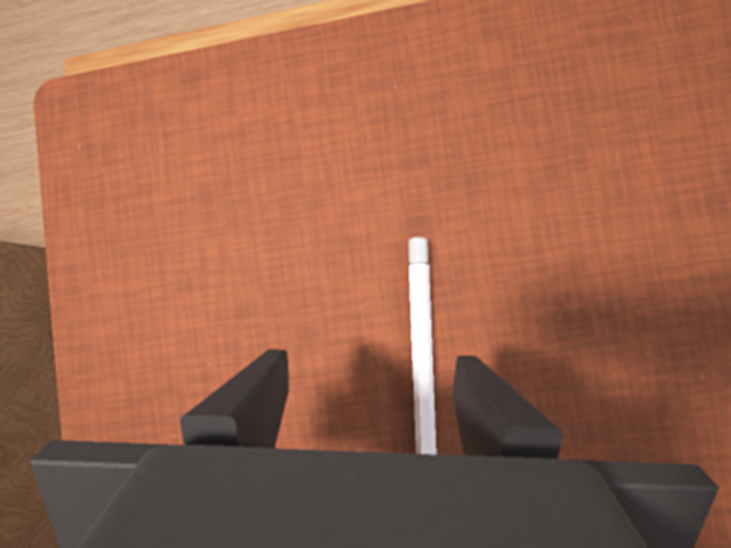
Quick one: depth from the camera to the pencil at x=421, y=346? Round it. approx. 0.16 m
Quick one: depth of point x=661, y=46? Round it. approx. 0.17 m
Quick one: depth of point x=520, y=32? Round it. approx. 0.17 m
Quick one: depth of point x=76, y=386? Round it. approx. 0.18 m
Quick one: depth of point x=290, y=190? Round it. approx. 0.18 m
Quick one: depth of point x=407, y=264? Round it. approx. 0.17 m
